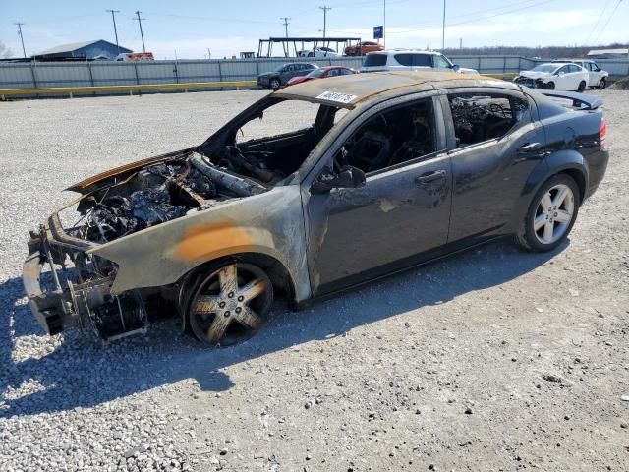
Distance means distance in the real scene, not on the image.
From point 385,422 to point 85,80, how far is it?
3080cm

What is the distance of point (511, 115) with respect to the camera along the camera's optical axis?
14.9 feet

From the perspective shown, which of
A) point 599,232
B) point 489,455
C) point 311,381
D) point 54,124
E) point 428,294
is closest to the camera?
point 489,455

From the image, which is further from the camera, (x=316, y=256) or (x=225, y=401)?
(x=316, y=256)

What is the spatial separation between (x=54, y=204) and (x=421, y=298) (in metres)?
5.38

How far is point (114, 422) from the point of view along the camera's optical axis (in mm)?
2848

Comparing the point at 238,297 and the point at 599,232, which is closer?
the point at 238,297

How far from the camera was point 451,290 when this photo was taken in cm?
430

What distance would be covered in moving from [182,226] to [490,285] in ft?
8.92

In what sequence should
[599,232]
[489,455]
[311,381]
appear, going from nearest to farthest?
1. [489,455]
2. [311,381]
3. [599,232]

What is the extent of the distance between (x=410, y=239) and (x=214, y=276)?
1.59m

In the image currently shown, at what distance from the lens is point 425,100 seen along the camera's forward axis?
4.00 m

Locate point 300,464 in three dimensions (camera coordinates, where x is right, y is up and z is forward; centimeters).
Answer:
(-7, -117, 255)

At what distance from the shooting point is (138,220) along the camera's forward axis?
145 inches

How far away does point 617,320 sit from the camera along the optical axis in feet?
12.4

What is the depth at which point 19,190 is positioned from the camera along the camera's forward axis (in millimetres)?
7668

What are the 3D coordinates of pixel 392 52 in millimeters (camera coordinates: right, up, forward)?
(3211, 7533, 20422)

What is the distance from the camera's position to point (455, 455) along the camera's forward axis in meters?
2.59

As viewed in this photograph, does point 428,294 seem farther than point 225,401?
Yes

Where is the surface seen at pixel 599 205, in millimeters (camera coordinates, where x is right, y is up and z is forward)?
(3592, 391, 6273)

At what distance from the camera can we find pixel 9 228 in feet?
19.5

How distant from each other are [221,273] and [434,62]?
1957cm

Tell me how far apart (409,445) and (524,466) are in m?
0.57
